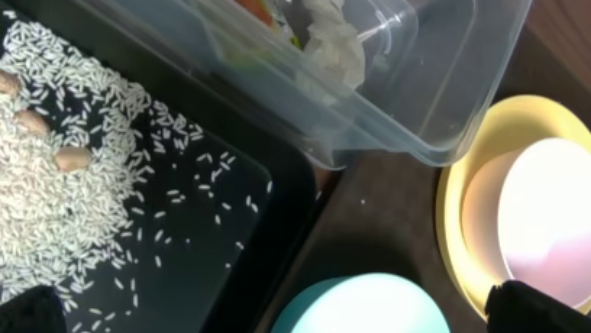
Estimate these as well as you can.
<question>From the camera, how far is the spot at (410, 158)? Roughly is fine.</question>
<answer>35 cm.</answer>
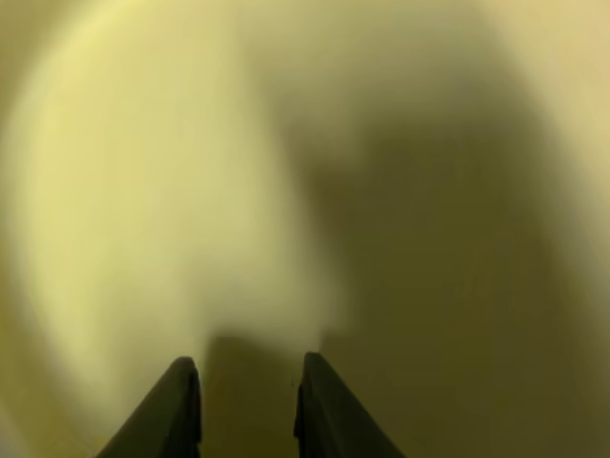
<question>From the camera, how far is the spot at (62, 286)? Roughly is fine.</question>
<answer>11 cm.</answer>
